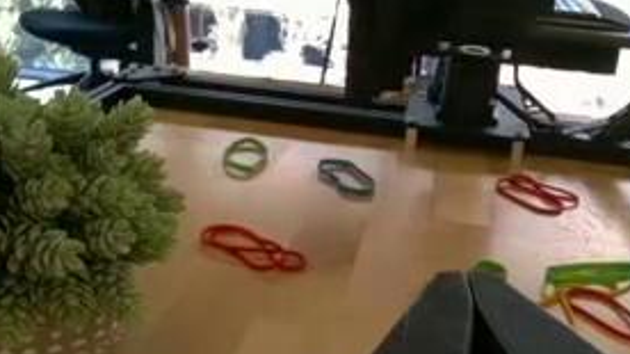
The range from the camera to the point at (295, 115) is 0.78 m.
The point at (39, 320) lies at roughly 0.31 m from the camera.
Of the point at (202, 156) and the point at (601, 227), the shallower in depth is the point at (601, 227).
The segment joining the point at (391, 131) and the point at (39, 320) has a length of 0.50 m.
The nearer to the camera, of the point at (179, 272) and the point at (391, 131), is the point at (179, 272).
Taking depth into account, the point at (322, 195) and the point at (202, 156) are 0.13 m apart.
